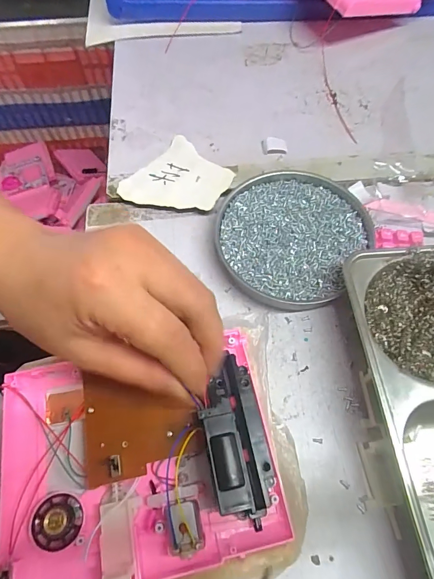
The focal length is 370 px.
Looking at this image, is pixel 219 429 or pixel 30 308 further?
pixel 219 429

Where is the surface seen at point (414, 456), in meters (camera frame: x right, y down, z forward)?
(0.139, 0.117, 0.258)

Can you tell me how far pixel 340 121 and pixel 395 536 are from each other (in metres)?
0.39

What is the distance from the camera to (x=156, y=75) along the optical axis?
457mm

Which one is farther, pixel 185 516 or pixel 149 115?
pixel 149 115

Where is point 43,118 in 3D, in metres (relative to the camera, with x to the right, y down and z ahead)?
(-0.548, -0.539, 1.163)

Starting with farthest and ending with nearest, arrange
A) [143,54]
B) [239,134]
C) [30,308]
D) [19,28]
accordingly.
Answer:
[19,28] → [143,54] → [239,134] → [30,308]

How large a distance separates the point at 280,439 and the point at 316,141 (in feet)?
1.00

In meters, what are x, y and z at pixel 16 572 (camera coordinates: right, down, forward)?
(-0.108, 0.152, 0.198)

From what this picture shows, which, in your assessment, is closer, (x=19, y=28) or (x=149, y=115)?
(x=149, y=115)

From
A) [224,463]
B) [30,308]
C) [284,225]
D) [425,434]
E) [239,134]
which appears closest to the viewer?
[30,308]

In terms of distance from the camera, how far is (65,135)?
1.22 meters

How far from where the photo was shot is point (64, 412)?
248 mm

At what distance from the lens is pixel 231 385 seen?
24.2 cm

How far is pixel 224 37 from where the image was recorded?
0.49 m

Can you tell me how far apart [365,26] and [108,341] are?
1.750 feet

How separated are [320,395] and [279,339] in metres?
0.05

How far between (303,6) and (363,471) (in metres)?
0.55

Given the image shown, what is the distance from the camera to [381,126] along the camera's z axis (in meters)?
0.41

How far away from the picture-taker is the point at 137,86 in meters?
0.44

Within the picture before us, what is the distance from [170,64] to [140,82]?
0.167 feet

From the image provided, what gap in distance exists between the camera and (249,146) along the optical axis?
39.3 cm

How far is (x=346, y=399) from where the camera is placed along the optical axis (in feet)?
0.93
